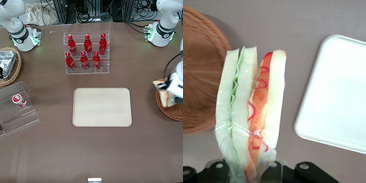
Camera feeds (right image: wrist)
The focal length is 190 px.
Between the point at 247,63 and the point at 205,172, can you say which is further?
the point at 247,63

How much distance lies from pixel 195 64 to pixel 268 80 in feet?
1.21

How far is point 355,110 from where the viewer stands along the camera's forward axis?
470mm

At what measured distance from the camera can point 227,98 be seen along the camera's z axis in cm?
12.3

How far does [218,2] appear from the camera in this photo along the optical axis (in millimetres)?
409

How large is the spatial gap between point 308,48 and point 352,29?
0.10 metres

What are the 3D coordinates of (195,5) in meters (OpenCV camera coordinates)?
(-0.176, -0.192, 0.411)

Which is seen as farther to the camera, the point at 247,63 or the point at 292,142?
the point at 292,142

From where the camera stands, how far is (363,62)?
43.7 cm

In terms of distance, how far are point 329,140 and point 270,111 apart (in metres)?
0.42

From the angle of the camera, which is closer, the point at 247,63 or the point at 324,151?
the point at 247,63

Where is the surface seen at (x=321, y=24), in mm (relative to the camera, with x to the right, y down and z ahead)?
(103, -148, 418)

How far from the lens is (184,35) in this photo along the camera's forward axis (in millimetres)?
419

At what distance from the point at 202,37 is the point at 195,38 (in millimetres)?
16

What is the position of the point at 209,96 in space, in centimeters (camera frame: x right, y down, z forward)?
(-16.0, 1.2, 46.0)

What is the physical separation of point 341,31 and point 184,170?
41.2 cm

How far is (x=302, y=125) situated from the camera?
19.11 inches

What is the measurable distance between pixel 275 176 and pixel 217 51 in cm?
36.9

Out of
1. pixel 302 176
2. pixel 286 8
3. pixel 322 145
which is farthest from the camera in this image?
pixel 322 145

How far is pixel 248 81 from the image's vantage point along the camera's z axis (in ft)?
0.41

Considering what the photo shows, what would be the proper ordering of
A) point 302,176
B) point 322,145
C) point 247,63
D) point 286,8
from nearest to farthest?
point 302,176 < point 247,63 < point 286,8 < point 322,145

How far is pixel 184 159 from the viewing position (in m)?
0.53

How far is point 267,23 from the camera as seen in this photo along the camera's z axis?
419 millimetres
